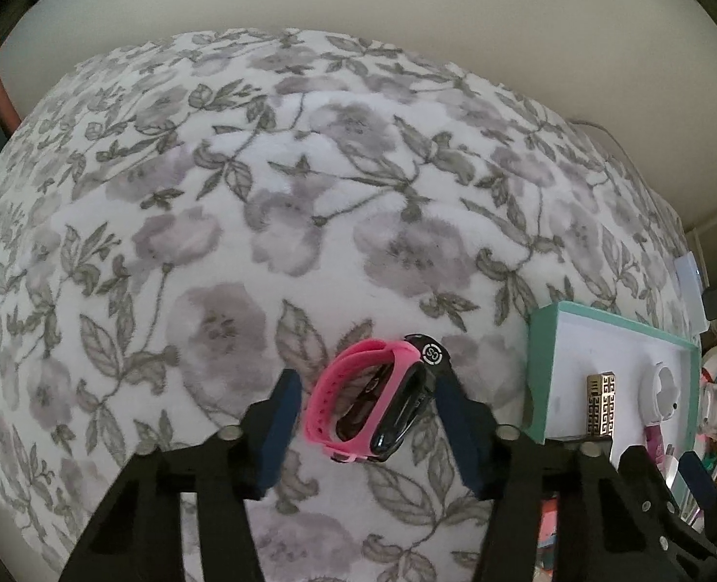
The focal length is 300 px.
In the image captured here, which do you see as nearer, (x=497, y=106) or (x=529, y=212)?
(x=529, y=212)

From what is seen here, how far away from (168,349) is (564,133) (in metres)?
0.45

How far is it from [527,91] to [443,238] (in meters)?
0.31

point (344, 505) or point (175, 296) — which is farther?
point (175, 296)

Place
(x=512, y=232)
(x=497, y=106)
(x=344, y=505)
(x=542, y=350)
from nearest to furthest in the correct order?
(x=344, y=505) → (x=542, y=350) → (x=512, y=232) → (x=497, y=106)

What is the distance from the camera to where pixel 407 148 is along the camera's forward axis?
21.1 cm

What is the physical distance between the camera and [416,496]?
139 millimetres

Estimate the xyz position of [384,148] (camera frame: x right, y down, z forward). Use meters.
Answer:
(0.019, -0.109, 0.208)

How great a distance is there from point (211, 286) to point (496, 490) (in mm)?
171

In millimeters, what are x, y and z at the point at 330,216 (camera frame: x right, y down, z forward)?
(-18, -47, 185)

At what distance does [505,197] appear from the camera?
20.9 cm

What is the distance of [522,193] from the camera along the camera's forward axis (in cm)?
21.1

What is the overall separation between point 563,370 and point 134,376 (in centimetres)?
28.4

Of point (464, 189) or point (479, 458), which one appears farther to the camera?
point (464, 189)

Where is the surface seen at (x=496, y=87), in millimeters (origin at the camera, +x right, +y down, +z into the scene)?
(164, -248, 270)

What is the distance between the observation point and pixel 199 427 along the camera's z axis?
0.14 metres

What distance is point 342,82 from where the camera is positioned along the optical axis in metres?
0.23

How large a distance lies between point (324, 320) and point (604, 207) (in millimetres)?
313

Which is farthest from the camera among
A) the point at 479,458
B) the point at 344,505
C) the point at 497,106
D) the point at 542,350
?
the point at 497,106

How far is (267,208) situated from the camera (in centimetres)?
18.3

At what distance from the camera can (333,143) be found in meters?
0.20

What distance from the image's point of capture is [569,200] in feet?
0.72

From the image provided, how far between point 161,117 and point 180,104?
2.4cm
